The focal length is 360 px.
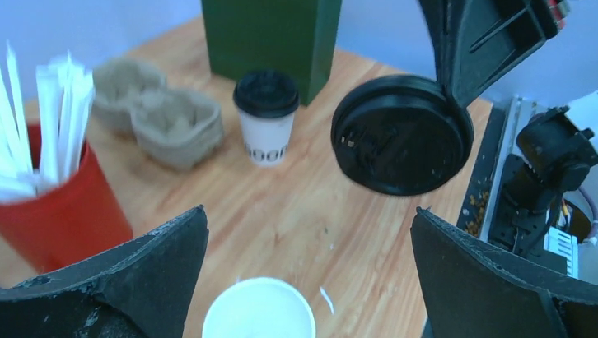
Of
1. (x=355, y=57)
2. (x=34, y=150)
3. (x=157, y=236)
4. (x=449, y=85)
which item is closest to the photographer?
(x=157, y=236)

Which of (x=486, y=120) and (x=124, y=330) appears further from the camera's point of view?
(x=486, y=120)

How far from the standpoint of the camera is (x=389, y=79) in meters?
0.206

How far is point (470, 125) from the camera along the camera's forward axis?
20.7 cm

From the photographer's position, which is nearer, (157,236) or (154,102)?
(157,236)

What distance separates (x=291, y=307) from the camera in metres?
0.302

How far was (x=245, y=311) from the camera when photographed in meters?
0.311

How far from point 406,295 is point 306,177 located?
8.63 inches

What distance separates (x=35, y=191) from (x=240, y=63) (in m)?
0.423

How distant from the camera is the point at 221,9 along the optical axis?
1.944ft

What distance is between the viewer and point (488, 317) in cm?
8.4

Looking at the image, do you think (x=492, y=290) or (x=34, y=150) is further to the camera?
(x=34, y=150)

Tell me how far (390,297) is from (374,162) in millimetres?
251

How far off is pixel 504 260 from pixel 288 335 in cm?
26.5

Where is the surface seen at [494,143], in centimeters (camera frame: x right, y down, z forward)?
(36.0, -4.7, 63.9)

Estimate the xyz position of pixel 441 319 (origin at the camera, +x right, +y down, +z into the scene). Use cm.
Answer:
(4.6, 4.9, 11.3)

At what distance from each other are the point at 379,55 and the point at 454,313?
81.5 cm

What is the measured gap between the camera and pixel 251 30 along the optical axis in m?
0.594

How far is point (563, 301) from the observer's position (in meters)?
0.060

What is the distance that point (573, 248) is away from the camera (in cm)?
48.1

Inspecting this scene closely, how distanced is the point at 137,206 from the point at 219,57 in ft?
1.058

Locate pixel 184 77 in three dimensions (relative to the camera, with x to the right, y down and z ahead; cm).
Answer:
(-22.1, -17.7, 69.7)

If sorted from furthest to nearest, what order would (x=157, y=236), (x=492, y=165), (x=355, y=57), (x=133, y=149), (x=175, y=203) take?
(x=355, y=57), (x=492, y=165), (x=133, y=149), (x=175, y=203), (x=157, y=236)
